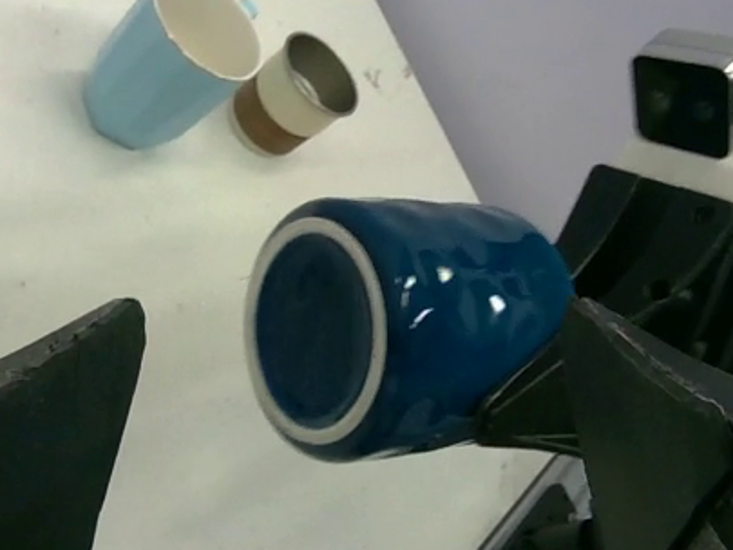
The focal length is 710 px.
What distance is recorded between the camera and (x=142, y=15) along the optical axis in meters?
0.413

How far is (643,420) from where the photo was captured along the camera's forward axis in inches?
4.00

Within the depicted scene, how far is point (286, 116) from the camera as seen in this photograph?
0.553 meters

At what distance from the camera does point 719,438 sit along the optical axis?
7.8 cm

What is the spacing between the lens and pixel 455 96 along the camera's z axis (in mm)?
887

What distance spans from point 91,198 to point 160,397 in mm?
135

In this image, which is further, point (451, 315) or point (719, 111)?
point (719, 111)

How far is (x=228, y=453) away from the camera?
1.489 ft

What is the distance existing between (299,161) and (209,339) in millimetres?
210

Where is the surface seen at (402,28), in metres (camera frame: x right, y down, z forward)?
(0.048, -0.326, 0.911)

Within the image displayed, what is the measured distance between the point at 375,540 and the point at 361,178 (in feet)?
1.080

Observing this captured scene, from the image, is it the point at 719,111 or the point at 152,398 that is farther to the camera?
the point at 152,398

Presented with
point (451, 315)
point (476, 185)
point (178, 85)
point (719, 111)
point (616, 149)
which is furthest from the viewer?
point (476, 185)

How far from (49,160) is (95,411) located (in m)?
0.365

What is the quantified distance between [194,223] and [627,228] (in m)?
0.331

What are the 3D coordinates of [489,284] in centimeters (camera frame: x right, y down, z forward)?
(3.7, 0.3, 21.0)

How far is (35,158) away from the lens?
0.436 metres

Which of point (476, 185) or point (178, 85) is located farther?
point (476, 185)

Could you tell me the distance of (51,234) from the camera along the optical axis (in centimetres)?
42.5

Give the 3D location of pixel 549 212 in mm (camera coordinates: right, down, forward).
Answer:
(223, -77, 853)

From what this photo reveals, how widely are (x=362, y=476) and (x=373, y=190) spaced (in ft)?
0.923

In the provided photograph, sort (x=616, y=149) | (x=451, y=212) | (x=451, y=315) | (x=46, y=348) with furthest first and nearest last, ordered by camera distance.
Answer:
(x=616, y=149)
(x=451, y=212)
(x=451, y=315)
(x=46, y=348)

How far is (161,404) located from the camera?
0.434m
